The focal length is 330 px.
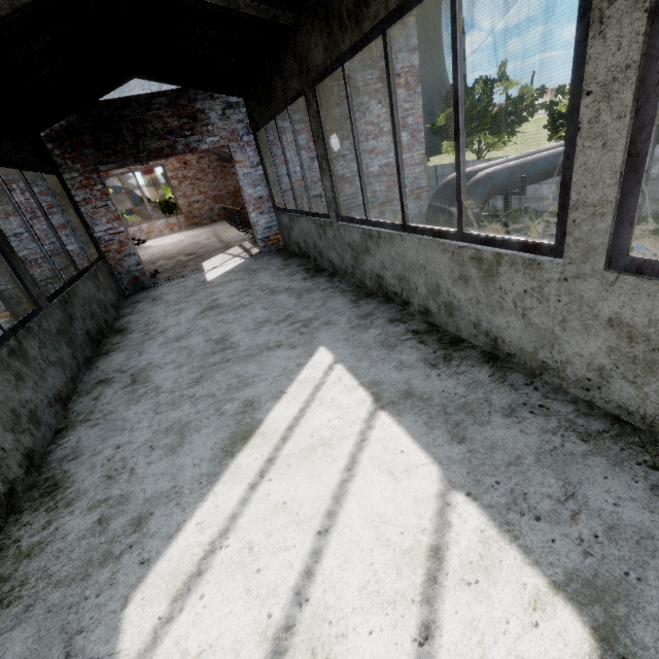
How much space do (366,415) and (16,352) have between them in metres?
2.96

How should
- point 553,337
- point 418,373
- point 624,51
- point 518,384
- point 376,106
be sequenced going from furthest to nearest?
point 376,106 → point 418,373 → point 518,384 → point 553,337 → point 624,51

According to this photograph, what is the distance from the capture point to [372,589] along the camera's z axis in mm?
1342

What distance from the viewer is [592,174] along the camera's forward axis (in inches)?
59.4

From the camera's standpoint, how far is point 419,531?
1499 millimetres

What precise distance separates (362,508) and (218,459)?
102 centimetres

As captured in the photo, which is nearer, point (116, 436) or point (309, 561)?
point (309, 561)

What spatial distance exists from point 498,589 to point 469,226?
670 cm

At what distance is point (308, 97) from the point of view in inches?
150

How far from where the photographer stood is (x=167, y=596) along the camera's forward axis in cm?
148

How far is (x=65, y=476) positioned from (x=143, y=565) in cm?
118

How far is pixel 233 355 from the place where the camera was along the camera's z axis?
3398 millimetres

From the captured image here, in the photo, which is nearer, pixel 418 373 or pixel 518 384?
pixel 518 384

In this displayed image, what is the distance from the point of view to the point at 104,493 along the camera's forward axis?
2.11m

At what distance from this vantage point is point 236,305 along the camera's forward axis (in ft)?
15.6

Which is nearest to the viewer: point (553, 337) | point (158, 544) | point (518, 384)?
point (158, 544)

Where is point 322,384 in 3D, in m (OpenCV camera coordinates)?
(-0.05, 0.44, 2.64)

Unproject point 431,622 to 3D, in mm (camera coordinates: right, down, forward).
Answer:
(377, 1077, 1212)

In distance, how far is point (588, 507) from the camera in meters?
1.44

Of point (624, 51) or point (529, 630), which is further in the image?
point (624, 51)

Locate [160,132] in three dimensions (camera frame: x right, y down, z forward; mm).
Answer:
(-3082, -3588, 5996)

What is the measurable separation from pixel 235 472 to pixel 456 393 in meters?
1.52

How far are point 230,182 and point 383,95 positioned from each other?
34.9 ft
